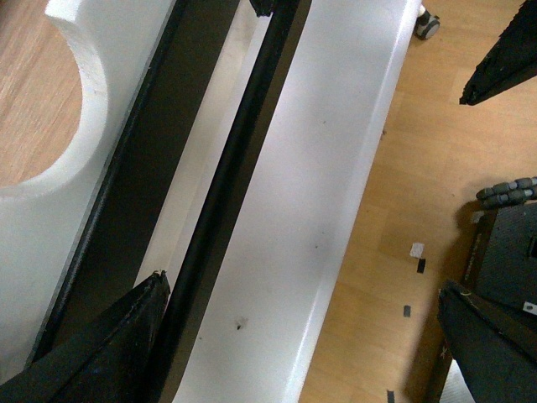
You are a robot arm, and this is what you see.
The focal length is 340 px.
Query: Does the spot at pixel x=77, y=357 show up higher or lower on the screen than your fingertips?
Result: The spot at pixel x=77, y=357 is lower in the 2D image.
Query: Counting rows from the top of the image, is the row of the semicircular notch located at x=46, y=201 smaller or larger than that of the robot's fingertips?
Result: The row number is smaller for the semicircular notch located at x=46, y=201.
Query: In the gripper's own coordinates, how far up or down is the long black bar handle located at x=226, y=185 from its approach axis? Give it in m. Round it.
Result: It's 0.03 m up in the gripper's frame.
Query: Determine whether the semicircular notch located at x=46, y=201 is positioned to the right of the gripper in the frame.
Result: No
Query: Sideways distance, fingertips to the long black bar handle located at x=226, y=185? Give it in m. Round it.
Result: About 0.02 m left.
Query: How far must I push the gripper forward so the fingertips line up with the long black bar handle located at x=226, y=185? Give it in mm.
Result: Around 7 mm to go.
